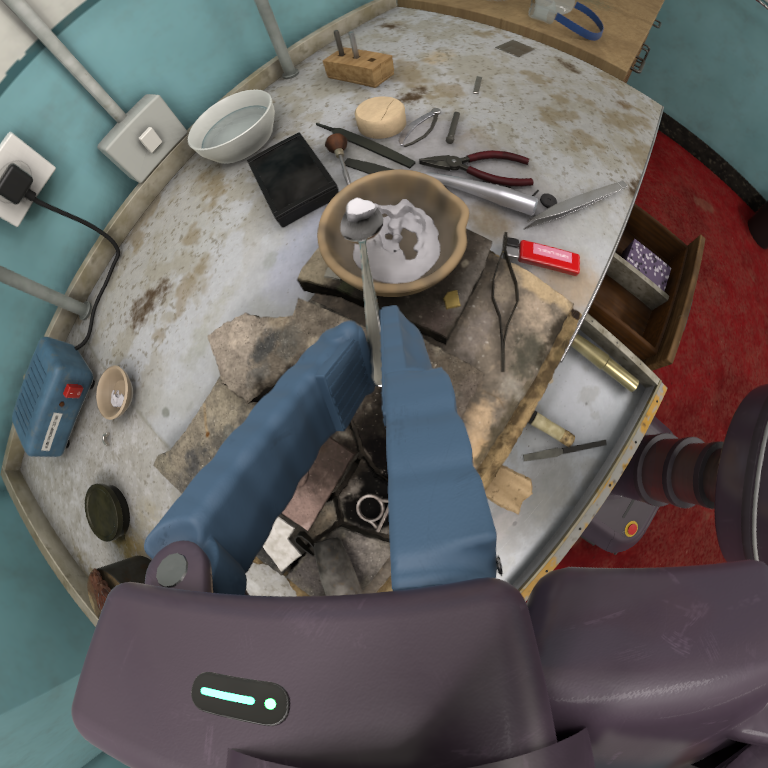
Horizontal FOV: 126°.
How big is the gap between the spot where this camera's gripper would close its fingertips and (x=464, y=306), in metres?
0.104

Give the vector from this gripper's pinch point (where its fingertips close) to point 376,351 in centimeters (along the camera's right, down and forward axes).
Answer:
(-0.4, 0.9, -1.8)

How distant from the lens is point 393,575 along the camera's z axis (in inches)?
2.37

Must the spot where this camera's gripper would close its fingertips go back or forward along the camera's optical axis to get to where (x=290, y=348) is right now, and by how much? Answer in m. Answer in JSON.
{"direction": "forward", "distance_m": 0.064}

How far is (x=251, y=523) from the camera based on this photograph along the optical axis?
105mm

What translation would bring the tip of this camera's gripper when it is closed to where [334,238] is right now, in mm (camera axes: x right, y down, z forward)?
(-38, -85, 56)

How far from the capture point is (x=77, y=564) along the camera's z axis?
311 mm

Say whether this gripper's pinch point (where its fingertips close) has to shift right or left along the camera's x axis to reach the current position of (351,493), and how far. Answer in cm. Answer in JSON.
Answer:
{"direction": "left", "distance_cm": 2.5}

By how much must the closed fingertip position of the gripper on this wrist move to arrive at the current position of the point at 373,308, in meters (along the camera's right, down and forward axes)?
(-0.006, -0.014, -0.011)

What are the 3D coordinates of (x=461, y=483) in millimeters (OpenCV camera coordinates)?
(17, 22, 75)

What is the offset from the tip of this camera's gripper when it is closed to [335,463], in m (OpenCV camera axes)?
(-0.037, 0.085, 0.064)

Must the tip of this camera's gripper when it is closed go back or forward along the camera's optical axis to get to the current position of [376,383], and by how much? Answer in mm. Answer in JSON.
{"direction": "back", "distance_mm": 26}

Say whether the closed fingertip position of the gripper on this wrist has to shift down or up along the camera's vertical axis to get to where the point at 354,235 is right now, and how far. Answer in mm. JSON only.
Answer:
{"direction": "up", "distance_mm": 72}

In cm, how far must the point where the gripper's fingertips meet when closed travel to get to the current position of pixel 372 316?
1.7

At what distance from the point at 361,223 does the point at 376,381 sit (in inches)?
4.76

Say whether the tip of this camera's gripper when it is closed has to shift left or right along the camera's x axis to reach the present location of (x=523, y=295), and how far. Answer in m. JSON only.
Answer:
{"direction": "right", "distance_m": 0.119}

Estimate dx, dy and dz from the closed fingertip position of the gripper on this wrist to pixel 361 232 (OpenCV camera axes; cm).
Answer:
(-1.6, -7.5, 2.5)

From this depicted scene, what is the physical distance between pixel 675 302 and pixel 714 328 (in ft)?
3.255

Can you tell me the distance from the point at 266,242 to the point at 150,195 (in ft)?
0.779

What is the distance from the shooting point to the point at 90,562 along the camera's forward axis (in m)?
0.309
